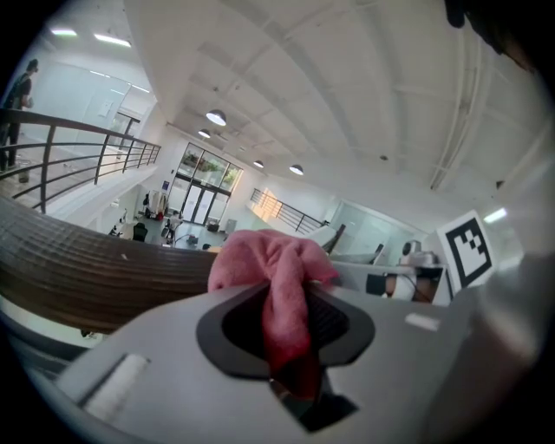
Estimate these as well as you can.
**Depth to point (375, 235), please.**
4.75 meters.

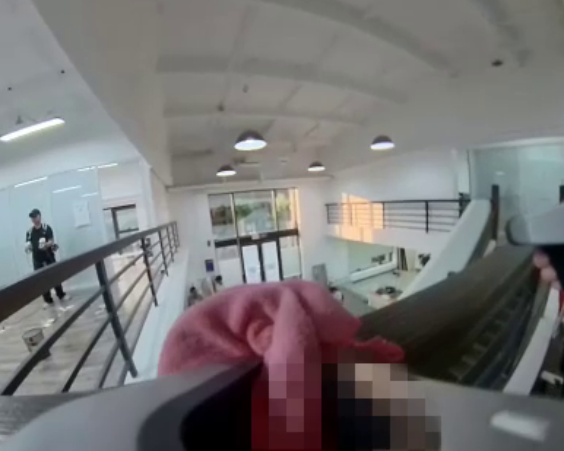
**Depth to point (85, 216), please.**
3.30 meters.

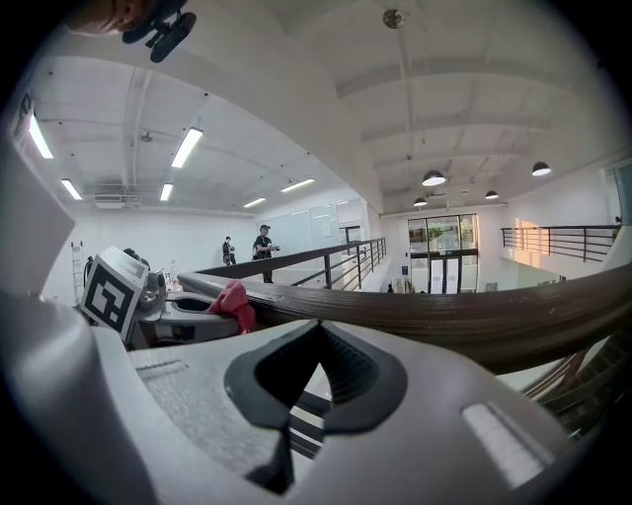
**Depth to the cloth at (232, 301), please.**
0.18 meters.

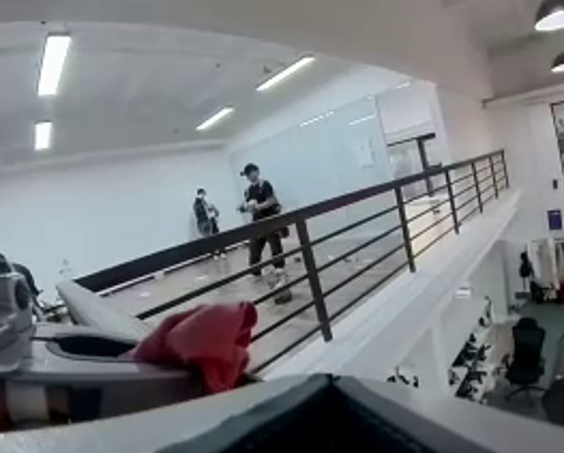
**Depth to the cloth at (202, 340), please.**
0.19 meters.

